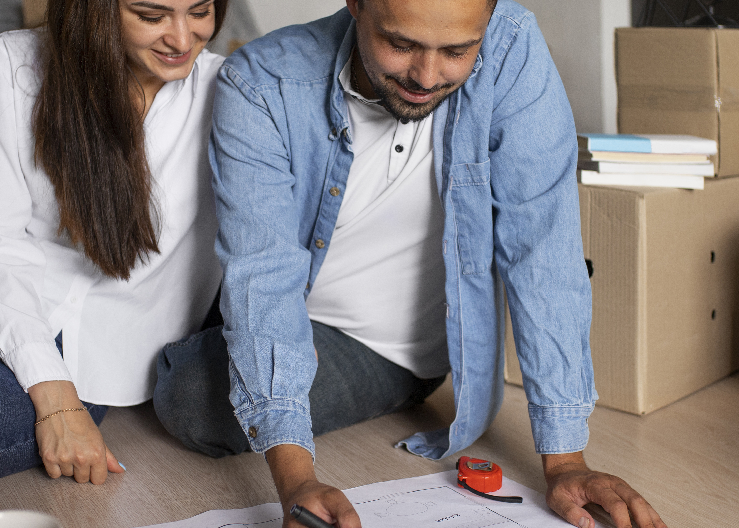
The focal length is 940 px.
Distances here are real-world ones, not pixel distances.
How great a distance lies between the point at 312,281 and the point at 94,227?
32cm

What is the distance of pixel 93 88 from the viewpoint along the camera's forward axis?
1279mm

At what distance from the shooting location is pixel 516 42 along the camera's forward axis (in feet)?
4.00

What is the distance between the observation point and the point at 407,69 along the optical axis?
1.08 metres

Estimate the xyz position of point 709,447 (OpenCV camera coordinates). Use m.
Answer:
(0.52, 0.28, 1.47)

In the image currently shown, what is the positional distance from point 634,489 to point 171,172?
768 mm

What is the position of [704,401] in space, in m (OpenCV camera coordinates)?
(0.59, 0.24, 1.70)

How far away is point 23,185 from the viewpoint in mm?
1331

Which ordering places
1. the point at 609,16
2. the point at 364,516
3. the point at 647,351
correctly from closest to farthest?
the point at 364,516, the point at 647,351, the point at 609,16

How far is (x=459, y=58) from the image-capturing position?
1071mm

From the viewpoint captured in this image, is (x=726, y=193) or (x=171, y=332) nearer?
(x=171, y=332)

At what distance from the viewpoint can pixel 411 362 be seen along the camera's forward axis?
1.51 meters

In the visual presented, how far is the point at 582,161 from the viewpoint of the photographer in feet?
5.59

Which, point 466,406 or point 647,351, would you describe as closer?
point 466,406

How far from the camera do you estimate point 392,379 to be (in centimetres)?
151

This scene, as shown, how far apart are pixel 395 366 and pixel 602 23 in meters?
2.46

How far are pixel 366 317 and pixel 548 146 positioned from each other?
0.40 meters

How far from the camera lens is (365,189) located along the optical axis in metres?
1.34

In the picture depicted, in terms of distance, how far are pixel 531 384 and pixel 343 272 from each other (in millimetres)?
355

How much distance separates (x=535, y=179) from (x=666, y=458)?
1.62 ft

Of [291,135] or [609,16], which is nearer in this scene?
[291,135]

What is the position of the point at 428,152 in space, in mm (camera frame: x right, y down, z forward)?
(81, -154, 1299)

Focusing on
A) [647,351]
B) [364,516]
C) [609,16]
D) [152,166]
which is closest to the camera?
[364,516]
